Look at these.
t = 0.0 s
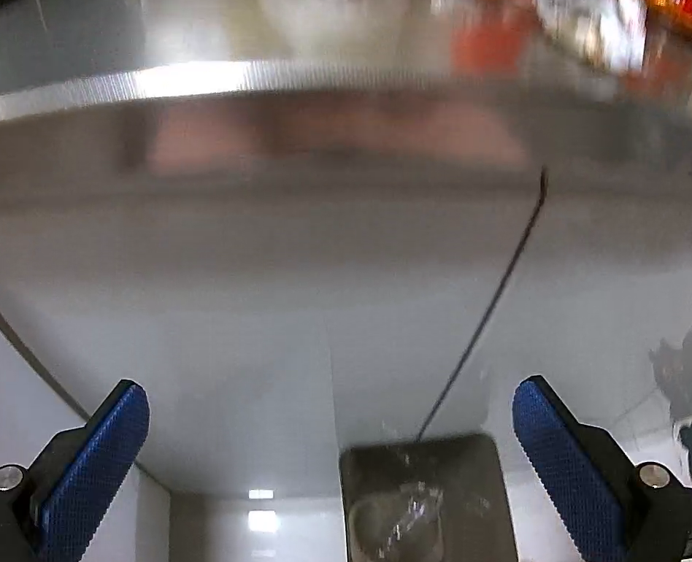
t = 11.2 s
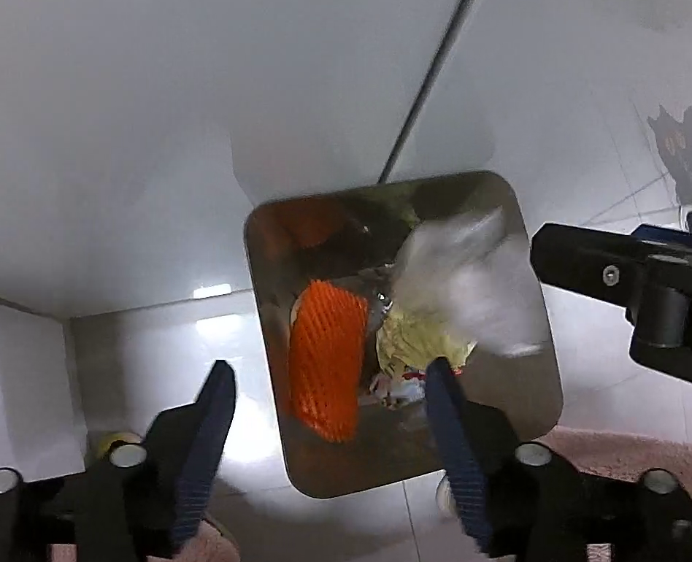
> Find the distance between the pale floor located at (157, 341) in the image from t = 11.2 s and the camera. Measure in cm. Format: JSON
{"value_cm": 58.1}
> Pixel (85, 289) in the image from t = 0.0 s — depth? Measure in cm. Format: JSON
{"value_cm": 24.9}
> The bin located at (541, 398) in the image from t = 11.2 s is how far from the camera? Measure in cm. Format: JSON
{"value_cm": 28.8}
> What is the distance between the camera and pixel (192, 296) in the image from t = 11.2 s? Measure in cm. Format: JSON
{"value_cm": 55.7}
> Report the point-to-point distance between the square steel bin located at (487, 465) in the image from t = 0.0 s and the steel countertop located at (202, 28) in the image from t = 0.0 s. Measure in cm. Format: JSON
{"value_cm": 52.7}
